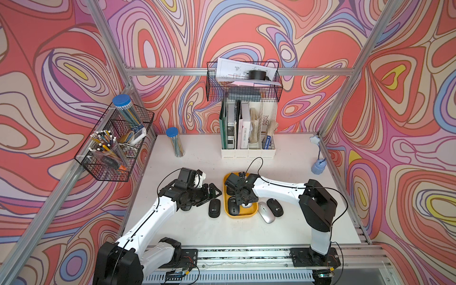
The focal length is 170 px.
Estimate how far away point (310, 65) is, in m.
0.92
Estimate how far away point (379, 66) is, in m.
0.78
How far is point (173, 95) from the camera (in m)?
1.04
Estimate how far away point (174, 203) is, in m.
0.55
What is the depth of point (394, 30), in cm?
70.8
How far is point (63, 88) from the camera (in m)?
0.58
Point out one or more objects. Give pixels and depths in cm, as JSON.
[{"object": "white file organizer", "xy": [248, 129], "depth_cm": 96.4}, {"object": "white papers in basket", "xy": [226, 69], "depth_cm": 86.8}, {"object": "clear pen holder cup", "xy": [103, 143], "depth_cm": 61.0}, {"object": "black tape roll", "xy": [253, 75], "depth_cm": 84.2}, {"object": "green folder", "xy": [223, 121], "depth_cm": 88.5}, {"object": "blue lid tube in basket", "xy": [123, 103], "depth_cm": 70.4}]
